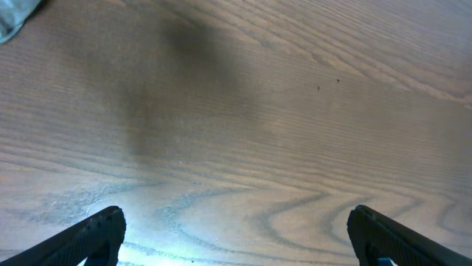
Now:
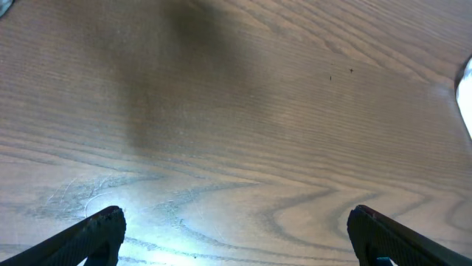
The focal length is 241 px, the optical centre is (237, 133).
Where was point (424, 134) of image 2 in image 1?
[411, 140]
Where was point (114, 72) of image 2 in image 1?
[115, 85]
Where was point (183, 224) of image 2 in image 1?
[180, 228]
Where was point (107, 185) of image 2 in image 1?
[107, 192]
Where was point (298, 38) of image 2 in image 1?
[286, 52]
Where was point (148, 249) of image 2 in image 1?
[147, 253]
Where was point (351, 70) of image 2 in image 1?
[338, 80]
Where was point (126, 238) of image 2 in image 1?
[125, 242]
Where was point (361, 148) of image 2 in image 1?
[350, 154]
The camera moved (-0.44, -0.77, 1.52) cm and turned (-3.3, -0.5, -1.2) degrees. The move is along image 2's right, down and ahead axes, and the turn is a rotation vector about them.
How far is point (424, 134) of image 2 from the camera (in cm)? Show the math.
In image 1: (411, 140)
Lens distortion: small
Corrected for the turn = (411, 140) rotated by (3.3, 0.5, 1.2) degrees = (414, 130)
Disparity in x = 414 − 424 = -10 px
Pixels from centre = 414 − 237 = 177 px
Depth = (focal length × move right − pixels from centre × move ahead) ÷ disparity = (241 × (-0.44) − 177 × 1.52) ÷ (-10) = (-106.04 − 269.04) ÷ (-10) = -375.08 ÷ (-10) = 37.5 cm
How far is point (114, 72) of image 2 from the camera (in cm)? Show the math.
In image 1: (115, 85)
Lens distortion: small
Corrected for the turn = (115, 85) rotated by (3.3, 0.5, 1.2) degrees = (117, 68)
Disparity in y = 68 − 72 = -4 px, too small to triangulate
Estimated depth ≈ 22.9 cm
